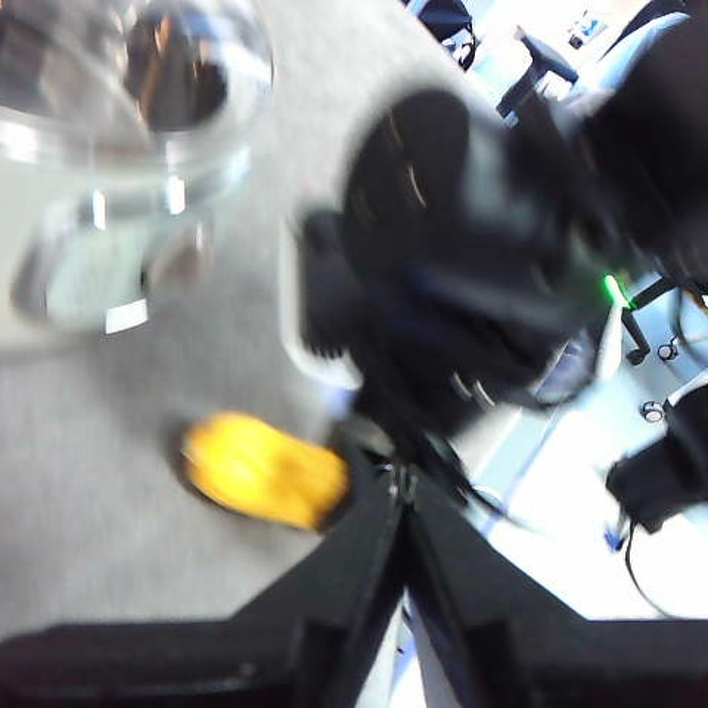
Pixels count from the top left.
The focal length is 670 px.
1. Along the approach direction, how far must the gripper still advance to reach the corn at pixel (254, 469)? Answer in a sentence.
That'd be 6.9 inches.
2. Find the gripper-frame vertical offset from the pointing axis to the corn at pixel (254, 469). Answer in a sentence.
You'd move 3.6 inches down.
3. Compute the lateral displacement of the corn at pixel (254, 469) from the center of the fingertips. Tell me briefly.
About 2.8 inches to the left.
